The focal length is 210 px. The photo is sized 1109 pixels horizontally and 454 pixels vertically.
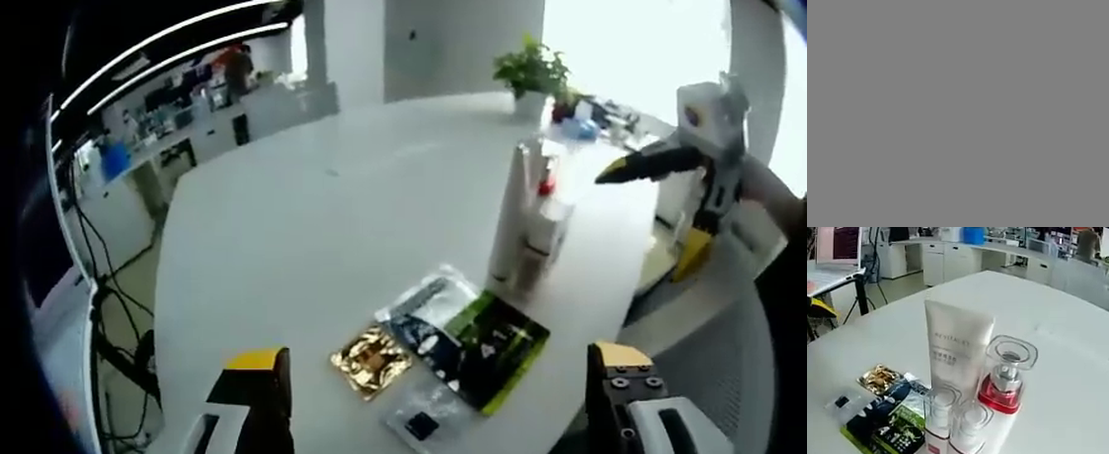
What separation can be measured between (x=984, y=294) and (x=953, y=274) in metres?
2.190

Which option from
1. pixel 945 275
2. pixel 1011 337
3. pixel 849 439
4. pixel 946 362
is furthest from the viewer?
pixel 945 275

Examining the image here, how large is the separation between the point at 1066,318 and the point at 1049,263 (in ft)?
5.354

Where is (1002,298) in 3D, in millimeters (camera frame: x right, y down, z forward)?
(163, -155, 748)

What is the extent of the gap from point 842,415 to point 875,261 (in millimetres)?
3642

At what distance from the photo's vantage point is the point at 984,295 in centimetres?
76.1

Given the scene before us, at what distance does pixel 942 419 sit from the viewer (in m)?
0.166

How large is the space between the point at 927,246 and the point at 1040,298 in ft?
8.158

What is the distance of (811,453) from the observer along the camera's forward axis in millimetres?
205

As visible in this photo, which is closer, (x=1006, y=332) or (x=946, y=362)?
(x=946, y=362)

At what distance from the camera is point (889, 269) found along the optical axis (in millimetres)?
3399

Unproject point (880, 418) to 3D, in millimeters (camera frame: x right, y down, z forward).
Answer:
(-112, 113, 273)

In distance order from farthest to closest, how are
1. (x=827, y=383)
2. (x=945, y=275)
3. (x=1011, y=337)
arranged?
(x=945, y=275) → (x=1011, y=337) → (x=827, y=383)

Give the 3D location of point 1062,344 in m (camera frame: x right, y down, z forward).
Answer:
(0.280, -0.001, 0.504)

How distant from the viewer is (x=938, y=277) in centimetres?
298.2

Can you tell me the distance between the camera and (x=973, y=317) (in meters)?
0.155

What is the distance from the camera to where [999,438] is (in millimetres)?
178

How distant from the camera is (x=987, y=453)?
0.628 ft

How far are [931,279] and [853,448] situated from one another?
3.040 meters

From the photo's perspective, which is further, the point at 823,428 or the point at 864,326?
the point at 864,326

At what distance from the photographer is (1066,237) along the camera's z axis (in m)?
3.540

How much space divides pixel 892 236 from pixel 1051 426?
367.2cm

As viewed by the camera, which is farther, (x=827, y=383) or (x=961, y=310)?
(x=827, y=383)
